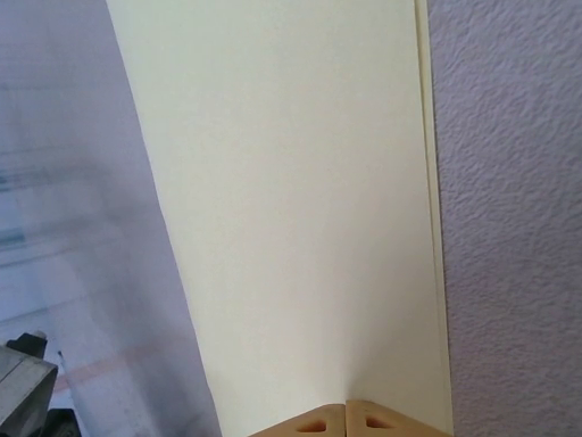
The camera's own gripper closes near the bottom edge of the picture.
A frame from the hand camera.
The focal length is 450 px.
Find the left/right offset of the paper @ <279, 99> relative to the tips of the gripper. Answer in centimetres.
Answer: 1.3 centimetres left
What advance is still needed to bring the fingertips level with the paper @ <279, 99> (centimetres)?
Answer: 1.2 centimetres
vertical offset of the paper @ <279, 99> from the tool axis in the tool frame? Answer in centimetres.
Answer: 6.3 centimetres up
